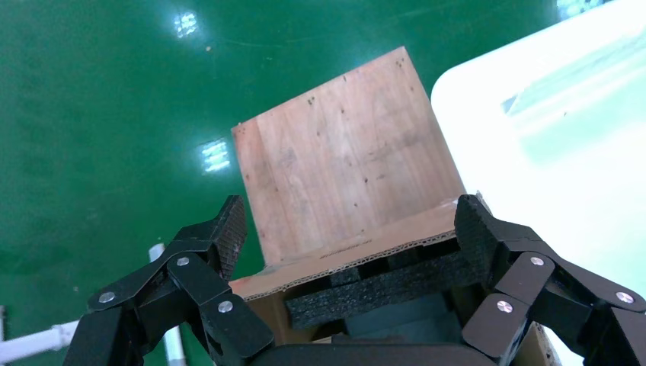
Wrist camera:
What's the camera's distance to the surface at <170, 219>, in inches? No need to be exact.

Close to 22 in.

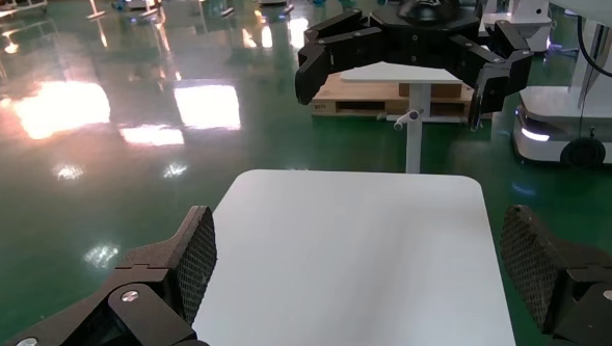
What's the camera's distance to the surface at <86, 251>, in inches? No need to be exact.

Close to 76 in.

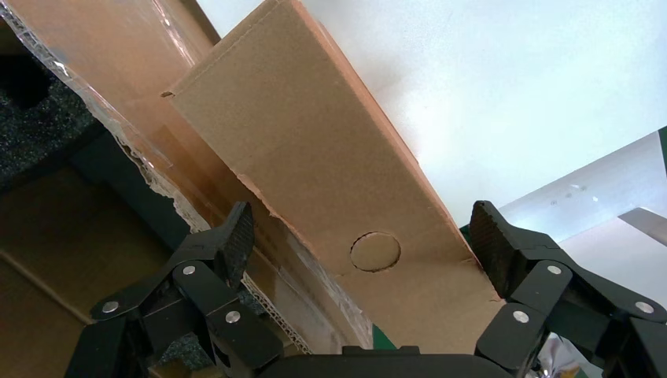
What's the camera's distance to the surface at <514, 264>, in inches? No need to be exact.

Close to 5 in.

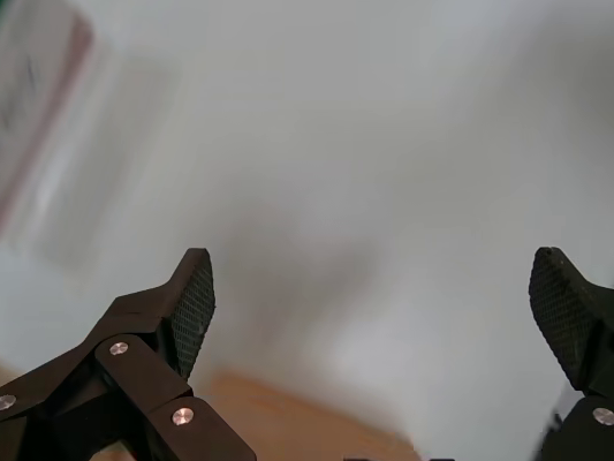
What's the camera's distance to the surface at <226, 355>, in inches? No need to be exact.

Close to 17 in.

